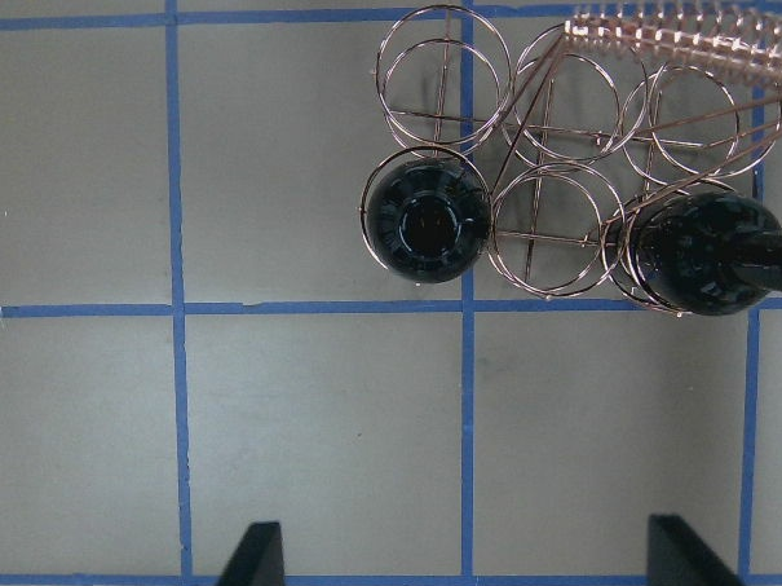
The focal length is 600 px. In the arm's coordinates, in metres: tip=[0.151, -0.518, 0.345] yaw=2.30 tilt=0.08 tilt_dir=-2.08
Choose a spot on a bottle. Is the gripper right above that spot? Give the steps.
Bottle: pixel (429, 210)
Spot straight below the gripper: (443, 373)
Gap right in the image ≈ -0.008 m
Gap up in the image ≈ 0.098 m
Image right, in the arm's axes = (cos(yaw), sin(yaw)) = (cos(2.30), sin(2.30)) = (-0.666, 0.746)
Image up, in the arm's axes = (-sin(yaw), cos(yaw)) = (-0.746, -0.666)
Move = gap right × image right + gap up × image up = -0.008 × (-0.666, 0.746) + 0.098 × (-0.746, -0.666) = (-0.068, -0.071) m
Target = tip + move = (0.151, -0.518) + (-0.068, -0.071) = (0.083, -0.589) m
Distance to move = √((-0.068)² + (-0.071)²) = 0.098 m
Lined up (within 0.02 m)? 0.098 ≥ 0.02, so no
